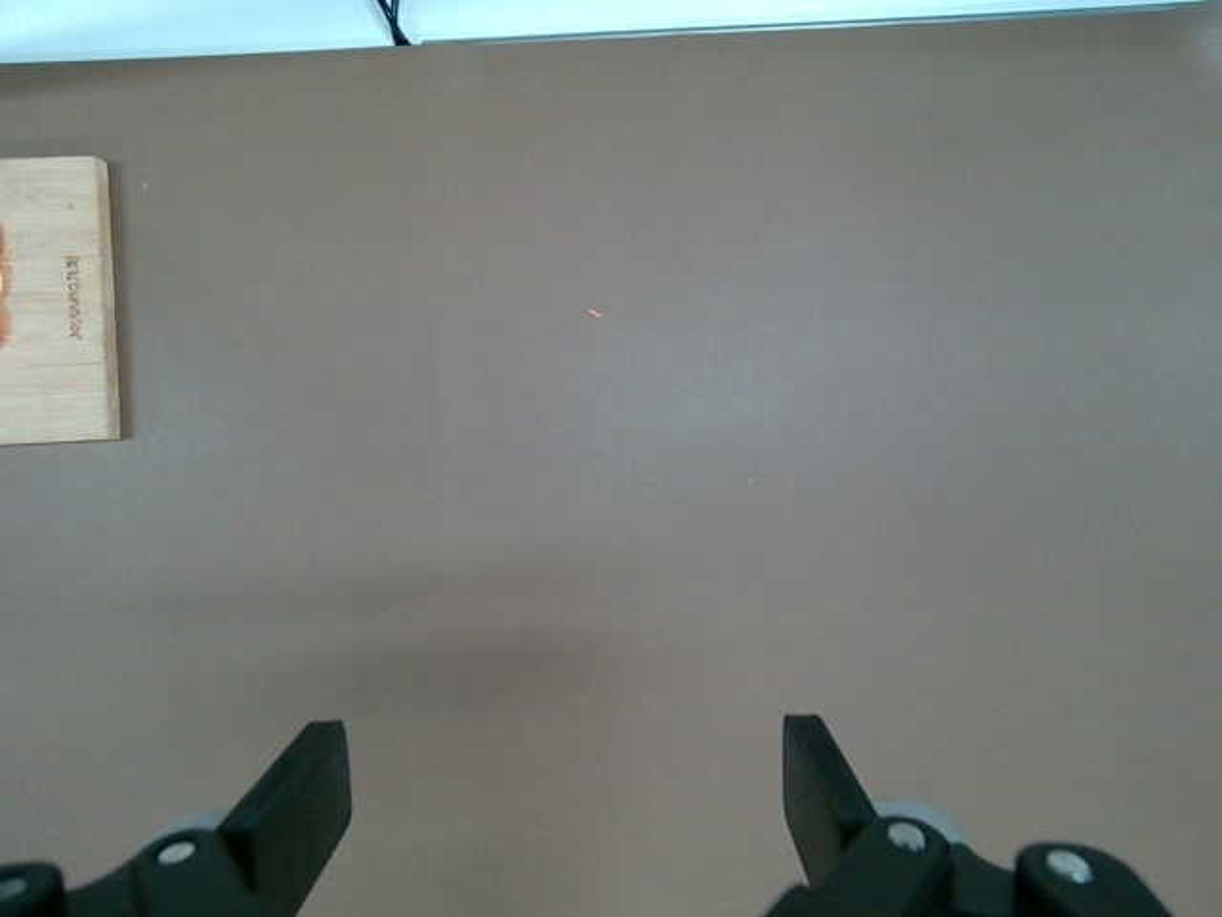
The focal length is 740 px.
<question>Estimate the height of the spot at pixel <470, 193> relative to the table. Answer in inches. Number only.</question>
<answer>0.0</answer>
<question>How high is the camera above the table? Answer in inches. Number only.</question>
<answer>25.0</answer>
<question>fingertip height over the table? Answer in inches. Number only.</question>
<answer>18.6</answer>
